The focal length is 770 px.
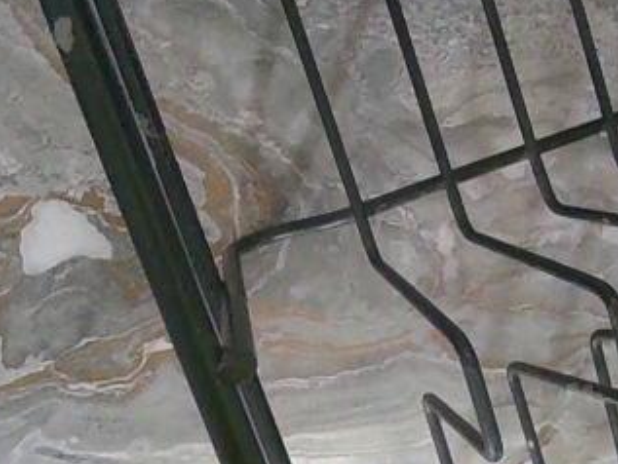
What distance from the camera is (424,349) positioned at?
0.221 metres

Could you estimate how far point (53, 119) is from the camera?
0.196 m

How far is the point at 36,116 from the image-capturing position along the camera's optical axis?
7.66 inches

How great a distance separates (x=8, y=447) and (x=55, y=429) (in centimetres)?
1.2

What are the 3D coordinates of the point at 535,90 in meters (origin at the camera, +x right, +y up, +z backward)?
(0.068, 0.042, -0.228)

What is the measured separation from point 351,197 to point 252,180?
0.093 feet

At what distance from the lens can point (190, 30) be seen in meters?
0.203

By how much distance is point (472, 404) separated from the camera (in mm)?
225

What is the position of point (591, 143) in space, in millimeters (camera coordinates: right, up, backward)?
(88, 28, -233)

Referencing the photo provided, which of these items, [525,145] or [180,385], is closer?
[180,385]

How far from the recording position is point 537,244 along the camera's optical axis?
0.752 feet

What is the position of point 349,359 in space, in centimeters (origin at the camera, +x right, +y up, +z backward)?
(1.2, -3.6, -21.5)

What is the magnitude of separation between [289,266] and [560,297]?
0.282ft

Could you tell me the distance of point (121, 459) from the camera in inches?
7.89

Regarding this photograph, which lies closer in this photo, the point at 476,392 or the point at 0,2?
the point at 0,2

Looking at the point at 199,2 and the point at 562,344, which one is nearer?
the point at 199,2

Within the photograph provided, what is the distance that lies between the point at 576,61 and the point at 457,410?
0.112 metres

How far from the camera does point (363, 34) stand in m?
0.215

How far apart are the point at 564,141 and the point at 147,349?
0.137 metres

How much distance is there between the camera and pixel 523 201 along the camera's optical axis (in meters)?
0.228

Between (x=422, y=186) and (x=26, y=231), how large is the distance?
10.6cm
